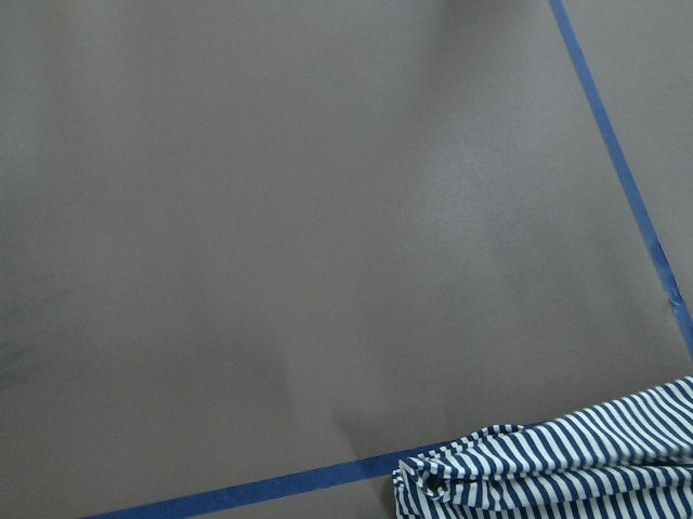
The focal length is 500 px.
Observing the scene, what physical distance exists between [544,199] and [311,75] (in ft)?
0.566

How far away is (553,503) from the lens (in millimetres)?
253

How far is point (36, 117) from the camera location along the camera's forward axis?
1.023ft

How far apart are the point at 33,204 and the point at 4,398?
11.0 cm

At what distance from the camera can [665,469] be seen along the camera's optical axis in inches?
10.35

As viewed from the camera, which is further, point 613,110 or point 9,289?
point 613,110

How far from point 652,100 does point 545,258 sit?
152 mm

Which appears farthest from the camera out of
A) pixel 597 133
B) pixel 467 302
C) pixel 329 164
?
pixel 597 133

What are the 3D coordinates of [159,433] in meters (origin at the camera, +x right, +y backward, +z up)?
(-0.097, -0.261, -0.088)

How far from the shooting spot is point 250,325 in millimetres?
281

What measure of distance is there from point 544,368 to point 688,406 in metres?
0.079

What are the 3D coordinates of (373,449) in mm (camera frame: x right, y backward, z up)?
(14, -265, -98)

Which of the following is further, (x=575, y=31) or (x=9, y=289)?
(x=575, y=31)

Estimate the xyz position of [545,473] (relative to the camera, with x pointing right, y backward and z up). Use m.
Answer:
(0.101, -0.256, -0.107)

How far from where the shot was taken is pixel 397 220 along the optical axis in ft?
1.010

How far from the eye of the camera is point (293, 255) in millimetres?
295

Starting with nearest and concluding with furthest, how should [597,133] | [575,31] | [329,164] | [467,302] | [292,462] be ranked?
[292,462], [467,302], [329,164], [597,133], [575,31]

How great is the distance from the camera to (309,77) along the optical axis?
0.335m

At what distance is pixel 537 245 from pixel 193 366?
21.4 cm

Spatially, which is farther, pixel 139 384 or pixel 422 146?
pixel 422 146

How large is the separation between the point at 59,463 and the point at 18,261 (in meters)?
0.114

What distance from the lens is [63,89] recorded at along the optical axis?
31.9 centimetres

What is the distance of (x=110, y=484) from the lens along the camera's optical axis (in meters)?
0.252
